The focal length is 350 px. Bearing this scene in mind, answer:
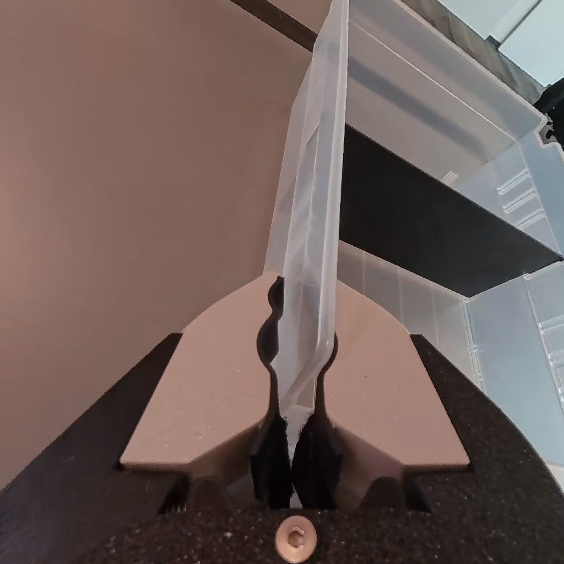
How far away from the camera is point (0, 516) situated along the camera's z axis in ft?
0.38

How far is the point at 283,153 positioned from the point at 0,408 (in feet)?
0.76

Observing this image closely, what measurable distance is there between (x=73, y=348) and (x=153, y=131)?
14.6 cm

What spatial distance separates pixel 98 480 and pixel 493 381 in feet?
0.83

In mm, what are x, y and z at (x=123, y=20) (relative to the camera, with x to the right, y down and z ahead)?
(-112, -187, 269)

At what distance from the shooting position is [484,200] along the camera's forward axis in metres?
0.31

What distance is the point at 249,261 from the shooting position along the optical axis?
0.705 feet

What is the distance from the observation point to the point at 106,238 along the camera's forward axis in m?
0.18

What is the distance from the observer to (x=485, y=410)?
70mm

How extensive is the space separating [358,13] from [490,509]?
0.29 m

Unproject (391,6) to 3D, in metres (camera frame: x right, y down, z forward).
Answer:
(0.076, -0.186, 0.242)

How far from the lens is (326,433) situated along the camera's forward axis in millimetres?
69

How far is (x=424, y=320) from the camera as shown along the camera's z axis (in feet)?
0.80

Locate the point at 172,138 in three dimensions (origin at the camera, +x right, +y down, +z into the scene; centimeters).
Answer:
(-6.9, -9.2, 23.6)

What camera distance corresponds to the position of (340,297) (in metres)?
0.11

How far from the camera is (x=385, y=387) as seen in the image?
0.08 metres
